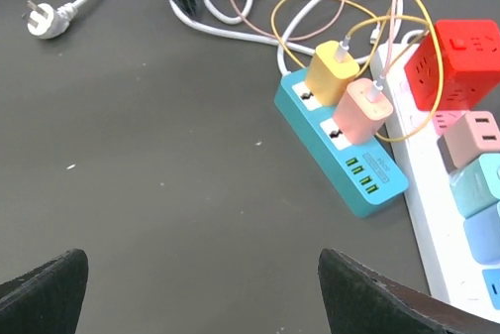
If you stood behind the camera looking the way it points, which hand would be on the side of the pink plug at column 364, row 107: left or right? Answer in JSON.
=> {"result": "right"}
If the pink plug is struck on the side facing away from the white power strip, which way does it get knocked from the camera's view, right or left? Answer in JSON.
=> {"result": "right"}
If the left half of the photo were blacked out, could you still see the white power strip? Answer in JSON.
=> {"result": "yes"}
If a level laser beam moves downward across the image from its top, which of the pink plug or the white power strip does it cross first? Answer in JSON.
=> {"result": "the pink plug"}
